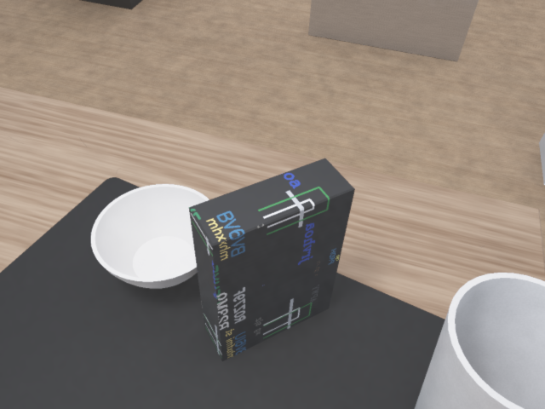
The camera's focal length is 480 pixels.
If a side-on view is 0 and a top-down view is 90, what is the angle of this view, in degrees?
46
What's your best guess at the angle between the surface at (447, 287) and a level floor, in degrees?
0
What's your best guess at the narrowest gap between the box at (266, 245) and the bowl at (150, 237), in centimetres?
1.7
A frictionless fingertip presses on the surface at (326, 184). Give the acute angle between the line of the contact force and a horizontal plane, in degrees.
90
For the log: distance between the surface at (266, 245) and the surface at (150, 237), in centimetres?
15.1
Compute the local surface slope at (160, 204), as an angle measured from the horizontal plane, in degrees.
63
